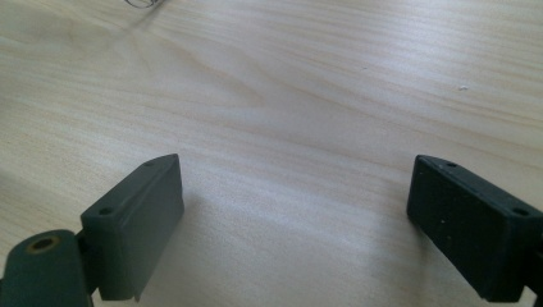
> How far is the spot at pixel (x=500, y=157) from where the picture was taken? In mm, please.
112 mm
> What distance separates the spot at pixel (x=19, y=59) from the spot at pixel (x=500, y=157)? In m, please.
0.224 m
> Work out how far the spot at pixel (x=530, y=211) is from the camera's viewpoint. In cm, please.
5.9 cm
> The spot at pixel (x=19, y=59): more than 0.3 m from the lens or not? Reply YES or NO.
NO
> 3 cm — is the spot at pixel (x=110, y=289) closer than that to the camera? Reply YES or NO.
NO
